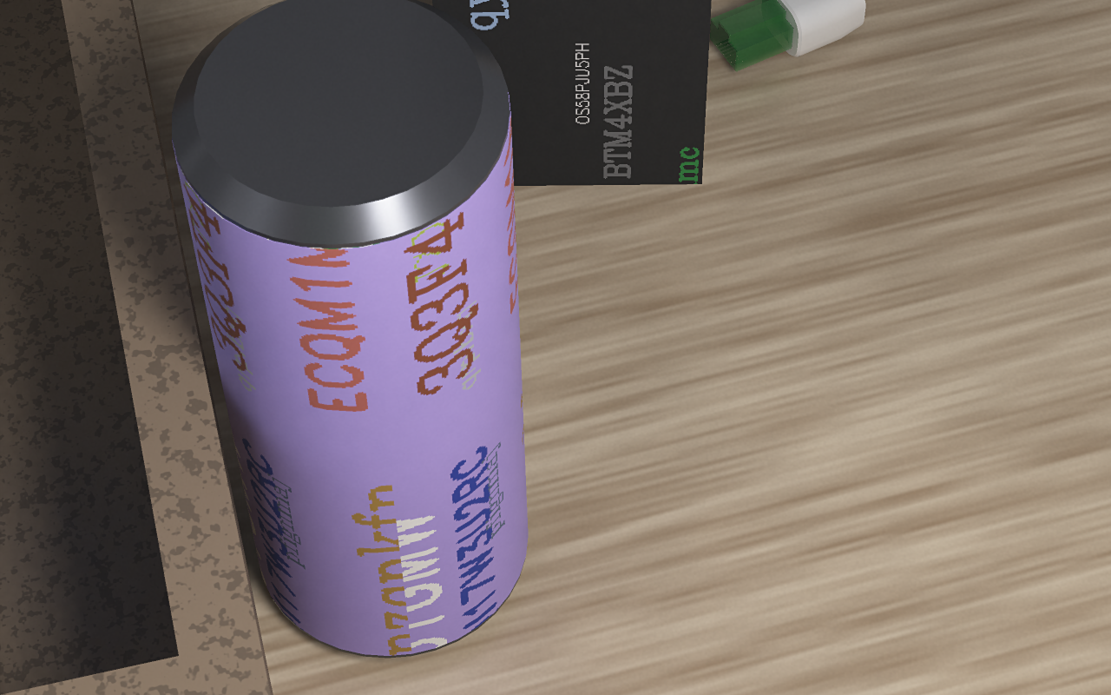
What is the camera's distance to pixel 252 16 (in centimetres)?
40.4

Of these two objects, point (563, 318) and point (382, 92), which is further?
point (563, 318)

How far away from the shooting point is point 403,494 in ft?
1.44

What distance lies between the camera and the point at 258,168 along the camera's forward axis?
38.5 cm

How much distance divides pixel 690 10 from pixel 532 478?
0.10m

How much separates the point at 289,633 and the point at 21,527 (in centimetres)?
5.9

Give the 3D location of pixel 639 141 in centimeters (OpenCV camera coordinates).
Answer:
(1.8, -4.4, 54.4)

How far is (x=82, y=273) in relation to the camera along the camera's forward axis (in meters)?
0.54

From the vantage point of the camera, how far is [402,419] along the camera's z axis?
42.0 cm

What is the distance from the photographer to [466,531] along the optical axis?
1.499 ft

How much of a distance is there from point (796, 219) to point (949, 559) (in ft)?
0.29

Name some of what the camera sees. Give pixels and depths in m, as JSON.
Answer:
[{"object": "can", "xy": [364, 312], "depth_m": 0.395}]

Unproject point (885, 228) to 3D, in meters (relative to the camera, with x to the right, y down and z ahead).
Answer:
(0.071, -0.026, 0.548)

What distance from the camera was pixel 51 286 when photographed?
538 millimetres

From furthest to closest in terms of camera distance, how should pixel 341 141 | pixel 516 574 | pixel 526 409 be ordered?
pixel 526 409 → pixel 516 574 → pixel 341 141

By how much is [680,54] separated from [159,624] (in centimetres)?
15.6

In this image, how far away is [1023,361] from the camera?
52.7 cm

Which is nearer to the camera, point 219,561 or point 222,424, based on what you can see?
point 219,561
